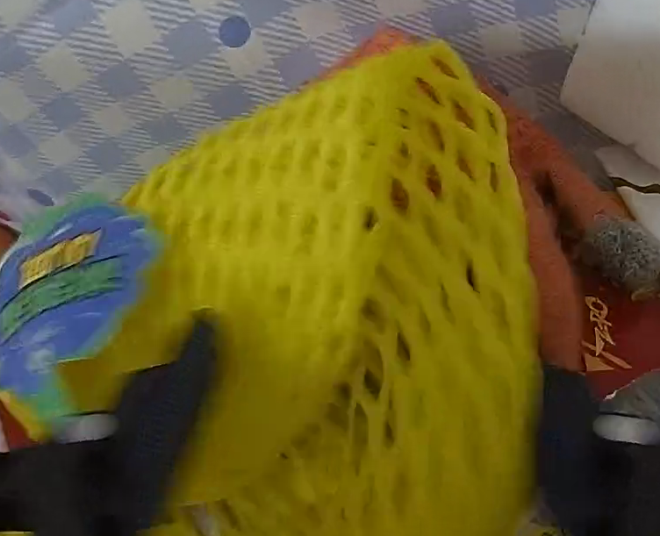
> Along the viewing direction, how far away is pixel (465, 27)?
Approximately 17.3 centimetres.
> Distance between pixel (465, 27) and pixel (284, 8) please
My estimate is 6.5 centimetres.
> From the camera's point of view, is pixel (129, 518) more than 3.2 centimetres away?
Yes
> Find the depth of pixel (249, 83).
19.4 centimetres or so.
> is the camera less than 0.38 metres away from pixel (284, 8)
Yes
